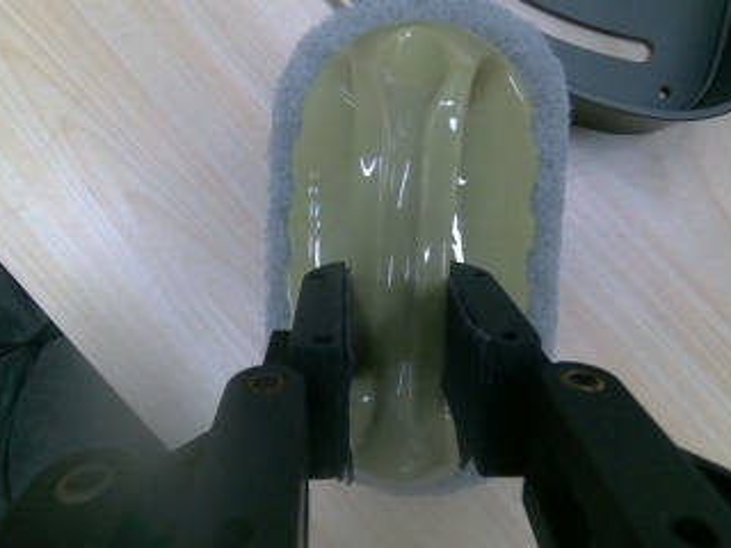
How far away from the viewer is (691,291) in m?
0.203

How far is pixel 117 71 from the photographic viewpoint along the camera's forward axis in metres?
0.206

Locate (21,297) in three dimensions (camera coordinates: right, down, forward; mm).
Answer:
(-245, 17, 343)

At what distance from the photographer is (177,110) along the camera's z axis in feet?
0.679

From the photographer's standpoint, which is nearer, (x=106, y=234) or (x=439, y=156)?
(x=439, y=156)

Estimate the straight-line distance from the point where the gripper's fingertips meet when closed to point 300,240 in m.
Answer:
0.026

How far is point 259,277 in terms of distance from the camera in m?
0.216

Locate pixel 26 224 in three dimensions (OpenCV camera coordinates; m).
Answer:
(-0.155, -0.022, 0.220)

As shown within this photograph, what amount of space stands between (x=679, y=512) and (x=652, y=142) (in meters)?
0.182

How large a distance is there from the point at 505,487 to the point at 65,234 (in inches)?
9.06

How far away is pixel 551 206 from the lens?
115mm

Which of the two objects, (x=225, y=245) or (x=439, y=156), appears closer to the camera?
(x=439, y=156)

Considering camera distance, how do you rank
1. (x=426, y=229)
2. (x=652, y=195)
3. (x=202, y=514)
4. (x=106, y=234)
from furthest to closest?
(x=106, y=234)
(x=652, y=195)
(x=426, y=229)
(x=202, y=514)

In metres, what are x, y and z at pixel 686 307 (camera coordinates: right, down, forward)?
(0.130, 0.013, 0.204)

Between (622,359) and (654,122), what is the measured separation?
0.098 metres

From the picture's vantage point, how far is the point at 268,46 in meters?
0.200

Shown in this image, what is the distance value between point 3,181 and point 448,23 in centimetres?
21.1

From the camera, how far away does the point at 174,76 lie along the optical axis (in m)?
0.205

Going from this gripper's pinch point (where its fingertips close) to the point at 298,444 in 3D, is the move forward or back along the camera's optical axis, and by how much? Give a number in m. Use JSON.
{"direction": "back", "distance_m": 0.053}

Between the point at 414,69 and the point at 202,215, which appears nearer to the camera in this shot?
the point at 414,69

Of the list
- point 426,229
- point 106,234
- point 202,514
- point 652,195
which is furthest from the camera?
point 106,234

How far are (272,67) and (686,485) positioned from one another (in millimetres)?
196

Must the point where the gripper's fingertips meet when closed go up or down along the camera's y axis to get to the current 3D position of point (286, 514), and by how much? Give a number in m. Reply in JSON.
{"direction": "down", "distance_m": 0.018}

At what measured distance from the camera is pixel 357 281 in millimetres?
100

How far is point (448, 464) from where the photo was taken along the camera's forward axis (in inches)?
3.79

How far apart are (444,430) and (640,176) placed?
6.00 inches

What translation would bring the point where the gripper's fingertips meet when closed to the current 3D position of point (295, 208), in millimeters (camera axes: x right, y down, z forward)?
(-22, -22, 6)
